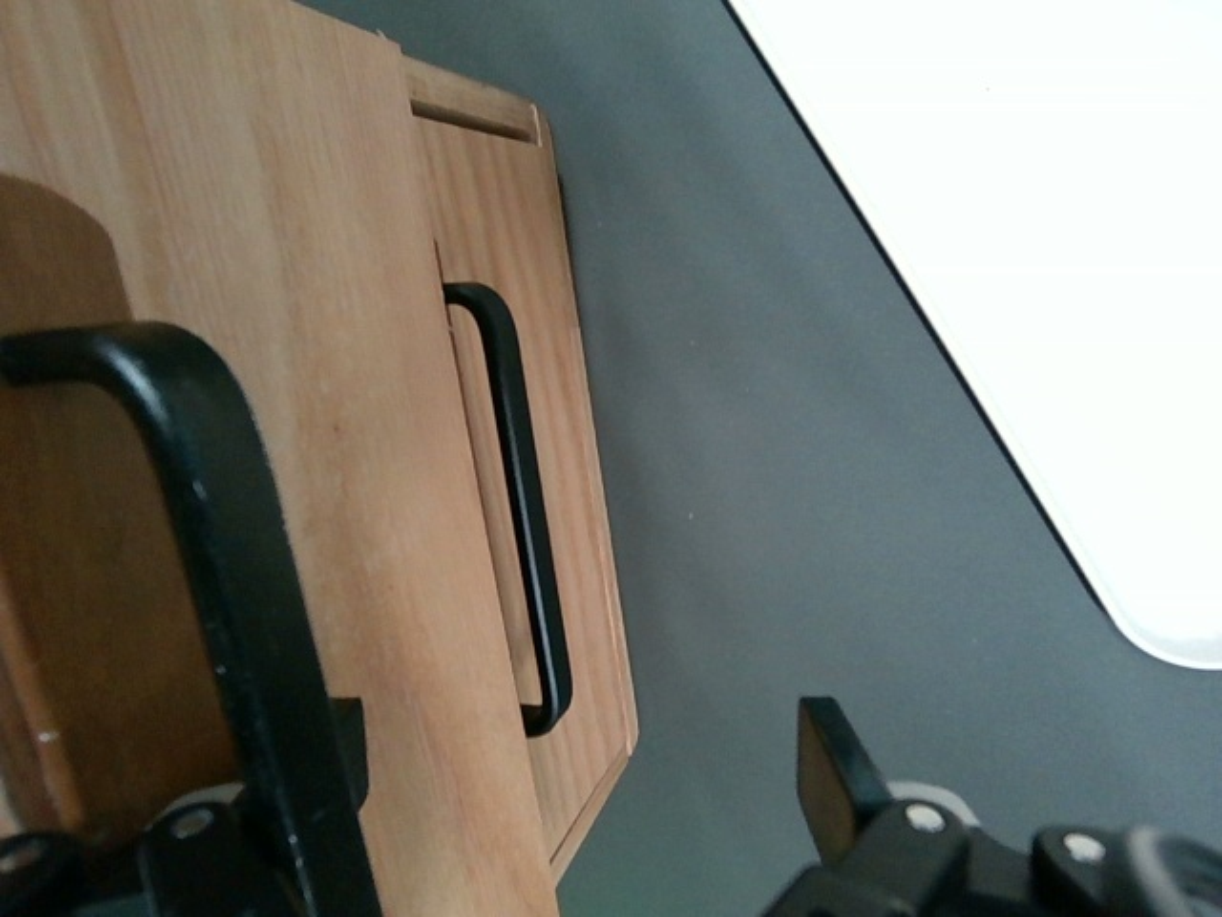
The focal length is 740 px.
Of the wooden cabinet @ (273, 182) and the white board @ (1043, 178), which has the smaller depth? the wooden cabinet
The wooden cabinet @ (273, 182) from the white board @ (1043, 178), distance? about 273 millimetres
